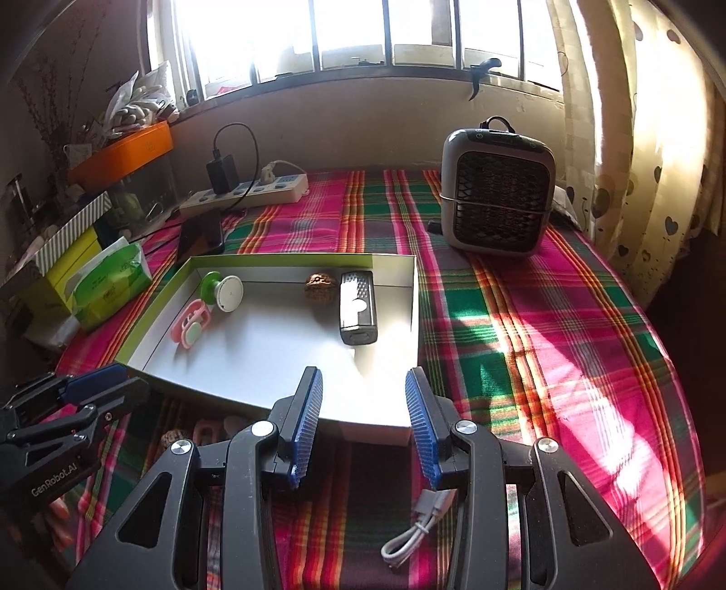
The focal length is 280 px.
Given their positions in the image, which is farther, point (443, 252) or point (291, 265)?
point (443, 252)

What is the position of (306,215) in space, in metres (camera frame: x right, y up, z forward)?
(-0.080, 0.129, 0.383)

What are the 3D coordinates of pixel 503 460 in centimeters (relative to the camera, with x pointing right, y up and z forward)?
(3.9, -4.3, 6.2)

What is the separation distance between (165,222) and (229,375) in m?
0.473

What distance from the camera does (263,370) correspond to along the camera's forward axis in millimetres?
201

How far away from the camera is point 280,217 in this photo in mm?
383

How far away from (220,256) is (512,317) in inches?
11.30

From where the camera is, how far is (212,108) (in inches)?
17.29

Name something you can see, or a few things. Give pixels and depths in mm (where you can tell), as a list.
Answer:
- green tissue pack [114,278]
- power strip [265,196]: 415 mm
- walnut [321,283]: 231 mm
- short white cable [414,529]
- pink clip [192,329]: 218 mm
- black rectangular gadget [356,309]: 209 mm

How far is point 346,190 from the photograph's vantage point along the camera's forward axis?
44.0 centimetres

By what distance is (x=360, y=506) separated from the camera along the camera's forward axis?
13.0cm

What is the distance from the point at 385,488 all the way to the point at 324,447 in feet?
0.151

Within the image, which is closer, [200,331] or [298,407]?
[298,407]

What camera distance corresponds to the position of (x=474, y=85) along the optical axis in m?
0.382

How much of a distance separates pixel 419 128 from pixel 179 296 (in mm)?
511

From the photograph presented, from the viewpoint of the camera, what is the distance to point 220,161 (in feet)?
1.296

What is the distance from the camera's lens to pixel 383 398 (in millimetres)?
179
